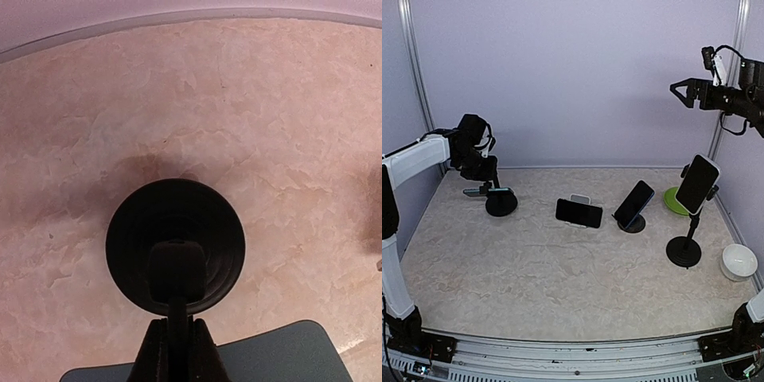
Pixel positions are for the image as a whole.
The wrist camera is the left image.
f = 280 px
From the look of it, pixel <345, 162> is 11 in from the camera.
The nearer to the camera, of the phone at <276, 354> and pixel <53, 213>, is the phone at <276, 354>.
A string stretched from the phone at <276, 354> to pixel <53, 213> would measure 9 in.
Between pixel <288, 24> and pixel <150, 47>, the distance is 7 in.
Going straight from pixel <364, 99> to pixel <354, 216> covers 6 in.
Pixel <364, 99> has a depth from the camera of 11 in.
Measured from the camera, pixel <150, 47> is 11 in away.
Measured from the camera, the closer of pixel <288, 24> and pixel <103, 219> is pixel <103, 219>.
